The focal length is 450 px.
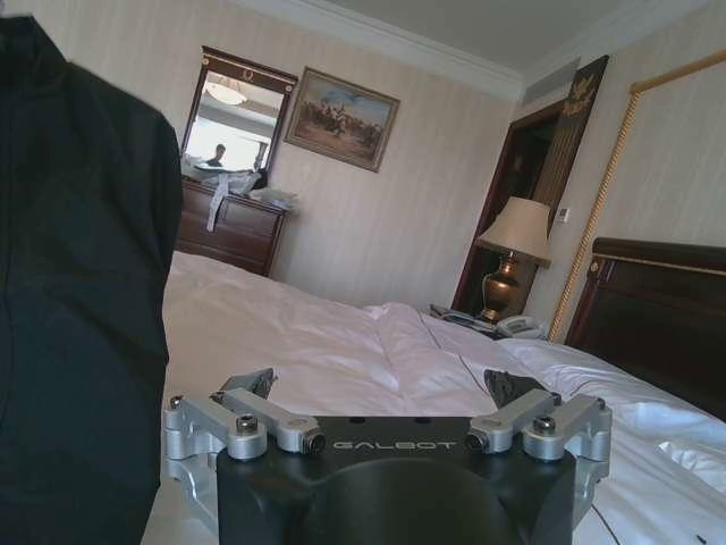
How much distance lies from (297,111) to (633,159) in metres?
2.46

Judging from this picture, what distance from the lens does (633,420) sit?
120.4 centimetres

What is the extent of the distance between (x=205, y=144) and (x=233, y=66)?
0.64 m

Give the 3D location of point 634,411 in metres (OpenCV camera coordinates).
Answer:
(0.767, 0.379, 1.215)

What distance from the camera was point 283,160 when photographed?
3.65 m

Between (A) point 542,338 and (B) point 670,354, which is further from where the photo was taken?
(A) point 542,338

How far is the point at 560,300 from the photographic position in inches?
92.75

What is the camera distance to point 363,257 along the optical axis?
382.8 cm

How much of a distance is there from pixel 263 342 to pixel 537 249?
6.121ft

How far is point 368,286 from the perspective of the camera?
3865 mm

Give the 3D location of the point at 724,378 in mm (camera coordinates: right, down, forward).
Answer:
(1136, 322, 1360)

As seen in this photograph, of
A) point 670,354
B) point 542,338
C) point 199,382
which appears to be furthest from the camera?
point 542,338

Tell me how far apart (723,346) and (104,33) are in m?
4.22

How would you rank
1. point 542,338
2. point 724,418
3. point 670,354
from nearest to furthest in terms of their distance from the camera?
point 724,418, point 670,354, point 542,338

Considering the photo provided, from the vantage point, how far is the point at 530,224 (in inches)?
95.65

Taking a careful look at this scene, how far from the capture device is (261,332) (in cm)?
107.6

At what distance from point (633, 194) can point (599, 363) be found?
889 millimetres

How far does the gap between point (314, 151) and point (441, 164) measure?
1079 millimetres

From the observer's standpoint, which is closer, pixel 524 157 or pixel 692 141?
pixel 692 141

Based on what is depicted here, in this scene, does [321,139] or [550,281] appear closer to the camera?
[550,281]

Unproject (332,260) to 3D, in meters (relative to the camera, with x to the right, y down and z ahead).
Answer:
(-0.207, -0.121, 3.805)

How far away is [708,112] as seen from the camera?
176.3cm

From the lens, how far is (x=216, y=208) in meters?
3.12
